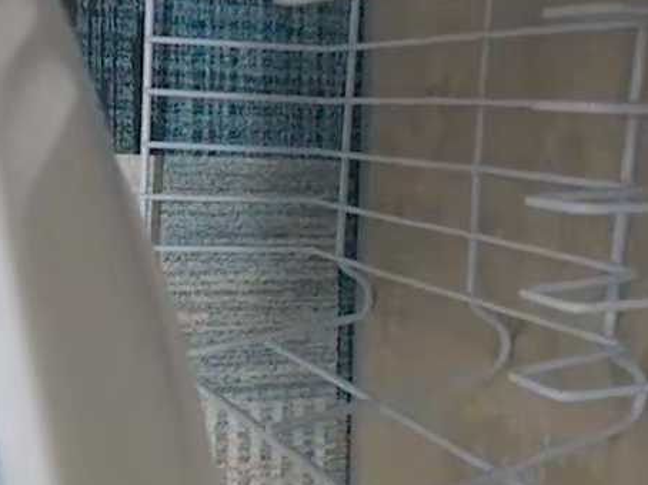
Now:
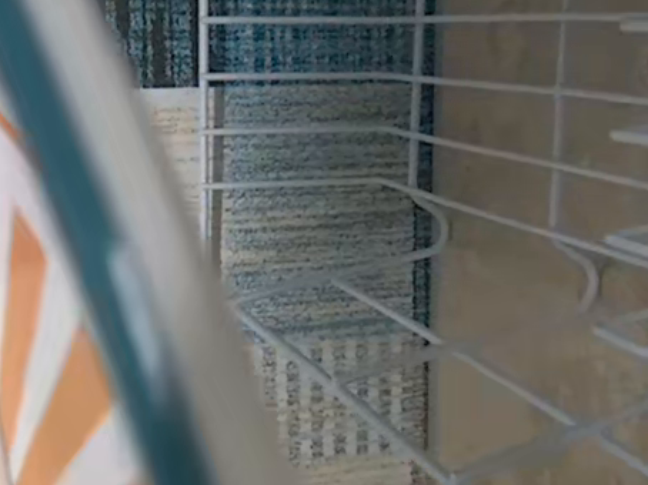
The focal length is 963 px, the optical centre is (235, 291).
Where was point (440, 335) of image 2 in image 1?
[364, 391]
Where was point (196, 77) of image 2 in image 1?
[137, 145]
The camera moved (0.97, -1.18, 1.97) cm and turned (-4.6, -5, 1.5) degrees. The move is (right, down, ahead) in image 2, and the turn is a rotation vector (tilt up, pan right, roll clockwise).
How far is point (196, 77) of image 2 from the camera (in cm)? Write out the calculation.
In image 1: (137, 145)
Lens distortion: small, but non-square pixels can throw off triangulation
Estimated depth ~ 49.3 cm
